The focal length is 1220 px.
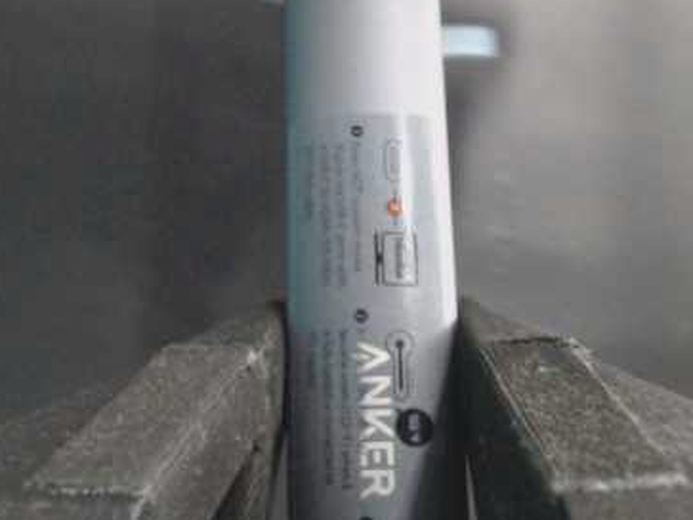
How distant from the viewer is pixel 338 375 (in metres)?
0.146

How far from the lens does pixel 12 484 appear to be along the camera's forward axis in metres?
0.091

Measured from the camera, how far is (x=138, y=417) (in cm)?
10.5

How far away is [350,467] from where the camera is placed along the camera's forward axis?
0.470ft

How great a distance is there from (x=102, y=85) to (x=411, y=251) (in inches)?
4.06

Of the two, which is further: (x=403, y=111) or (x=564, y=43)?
(x=564, y=43)

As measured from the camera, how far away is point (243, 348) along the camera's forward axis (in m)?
0.127

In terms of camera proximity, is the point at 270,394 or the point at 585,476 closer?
the point at 585,476

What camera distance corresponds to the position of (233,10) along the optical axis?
0.770 ft

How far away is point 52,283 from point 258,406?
0.105 metres

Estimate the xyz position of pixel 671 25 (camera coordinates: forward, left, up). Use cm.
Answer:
(24.0, -6.5, 4.7)

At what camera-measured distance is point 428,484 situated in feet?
0.472

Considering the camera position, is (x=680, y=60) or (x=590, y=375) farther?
(x=680, y=60)

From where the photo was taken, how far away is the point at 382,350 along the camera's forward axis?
0.146m

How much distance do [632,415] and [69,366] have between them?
14.2 centimetres

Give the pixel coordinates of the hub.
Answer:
(363, 192)

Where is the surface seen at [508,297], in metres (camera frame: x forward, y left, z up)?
(0.233, -0.031, -0.007)
